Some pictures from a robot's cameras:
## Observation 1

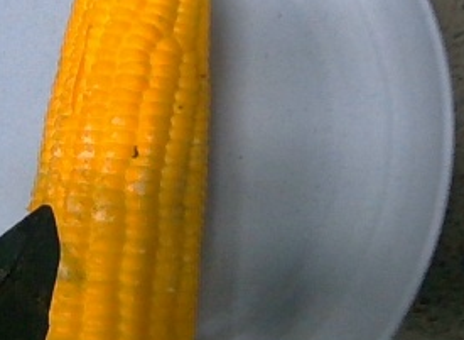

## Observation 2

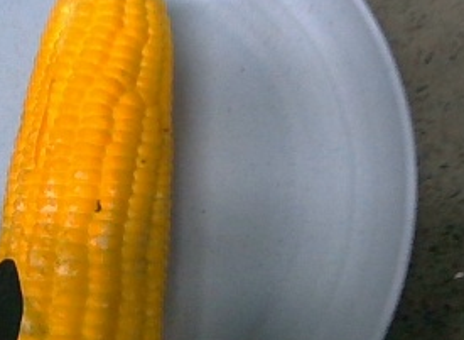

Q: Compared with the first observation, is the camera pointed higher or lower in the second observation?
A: Higher
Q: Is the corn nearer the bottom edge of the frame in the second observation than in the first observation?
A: Yes
